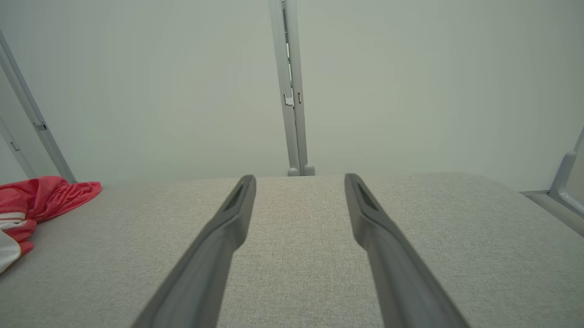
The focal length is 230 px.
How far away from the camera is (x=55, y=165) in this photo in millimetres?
874

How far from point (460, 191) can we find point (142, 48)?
90.2 cm

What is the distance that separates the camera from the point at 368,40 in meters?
0.626

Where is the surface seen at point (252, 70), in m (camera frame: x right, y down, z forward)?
(-0.122, -0.280, 0.676)

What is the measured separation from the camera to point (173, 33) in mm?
650

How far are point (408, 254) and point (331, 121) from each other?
2.270 ft

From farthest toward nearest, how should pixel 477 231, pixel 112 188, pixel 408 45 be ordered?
pixel 408 45, pixel 112 188, pixel 477 231

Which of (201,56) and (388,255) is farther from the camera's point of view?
(201,56)

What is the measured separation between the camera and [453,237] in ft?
0.930

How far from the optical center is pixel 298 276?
251 mm

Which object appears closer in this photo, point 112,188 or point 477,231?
point 477,231

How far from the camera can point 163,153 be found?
822 mm

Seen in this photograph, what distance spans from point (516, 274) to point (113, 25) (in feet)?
3.415

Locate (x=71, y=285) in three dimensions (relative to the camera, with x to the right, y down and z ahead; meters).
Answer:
(-0.277, 0.154, 0.266)

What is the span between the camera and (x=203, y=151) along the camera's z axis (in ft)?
2.638

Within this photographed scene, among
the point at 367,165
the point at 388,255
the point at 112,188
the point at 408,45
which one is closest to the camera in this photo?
the point at 388,255

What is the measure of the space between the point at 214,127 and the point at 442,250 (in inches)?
27.75

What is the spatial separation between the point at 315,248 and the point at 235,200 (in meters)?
0.221

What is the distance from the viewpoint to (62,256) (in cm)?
31.4

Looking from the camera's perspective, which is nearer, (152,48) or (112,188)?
(112,188)

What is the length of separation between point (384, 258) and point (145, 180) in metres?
0.623

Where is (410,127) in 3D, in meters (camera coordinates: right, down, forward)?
(0.375, -0.113, 0.716)

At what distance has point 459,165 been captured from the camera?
2.478 ft
